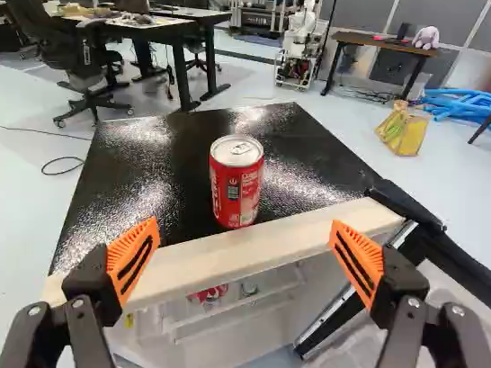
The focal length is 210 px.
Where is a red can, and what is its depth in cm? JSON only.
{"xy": [236, 183], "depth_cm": 21.4}
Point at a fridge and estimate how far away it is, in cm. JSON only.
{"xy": [195, 266], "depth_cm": 23.6}
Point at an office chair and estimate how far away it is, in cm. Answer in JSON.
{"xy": [83, 61], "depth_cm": 148.3}
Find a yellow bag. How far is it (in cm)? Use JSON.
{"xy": [404, 130], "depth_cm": 174.6}
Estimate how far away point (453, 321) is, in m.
0.093
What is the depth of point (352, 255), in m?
0.145
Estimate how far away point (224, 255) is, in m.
0.246
